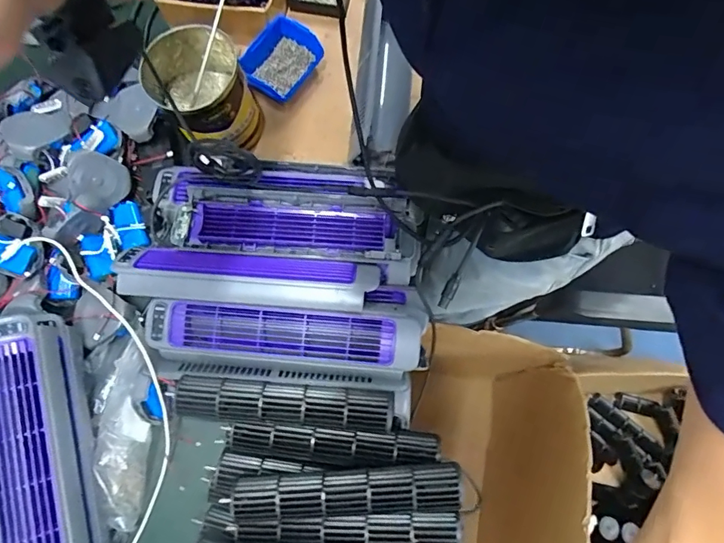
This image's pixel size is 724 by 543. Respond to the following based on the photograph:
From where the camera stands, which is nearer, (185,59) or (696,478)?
(696,478)

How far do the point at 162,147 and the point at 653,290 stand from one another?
882 millimetres

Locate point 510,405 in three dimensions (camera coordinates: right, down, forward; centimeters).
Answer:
(33.3, 30.1, 103.4)

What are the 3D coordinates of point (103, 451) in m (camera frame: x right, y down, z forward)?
(-0.300, 0.208, 0.529)

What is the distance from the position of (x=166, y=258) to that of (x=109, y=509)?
0.961 ft

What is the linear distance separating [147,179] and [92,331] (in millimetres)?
211

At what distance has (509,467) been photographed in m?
0.93

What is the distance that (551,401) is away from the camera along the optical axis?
2.697ft

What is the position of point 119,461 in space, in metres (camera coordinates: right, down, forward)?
(-0.286, 0.225, 0.540)

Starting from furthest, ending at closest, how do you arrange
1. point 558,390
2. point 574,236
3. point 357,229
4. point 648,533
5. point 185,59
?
point 558,390
point 185,59
point 357,229
point 574,236
point 648,533

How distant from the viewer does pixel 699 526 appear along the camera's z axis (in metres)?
0.22

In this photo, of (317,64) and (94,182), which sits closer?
(94,182)

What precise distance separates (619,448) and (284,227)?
3.384ft

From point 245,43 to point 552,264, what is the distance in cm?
50.2

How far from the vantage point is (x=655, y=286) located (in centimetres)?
87.4

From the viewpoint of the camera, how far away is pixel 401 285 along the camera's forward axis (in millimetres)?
542

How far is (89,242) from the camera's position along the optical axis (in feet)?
1.99

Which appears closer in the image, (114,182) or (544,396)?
(114,182)

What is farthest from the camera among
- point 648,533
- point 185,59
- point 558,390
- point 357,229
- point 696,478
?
point 558,390

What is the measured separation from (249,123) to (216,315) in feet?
0.92

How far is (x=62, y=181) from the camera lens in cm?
61.2

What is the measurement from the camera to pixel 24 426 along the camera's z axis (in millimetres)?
470

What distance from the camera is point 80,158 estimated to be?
59.9 cm
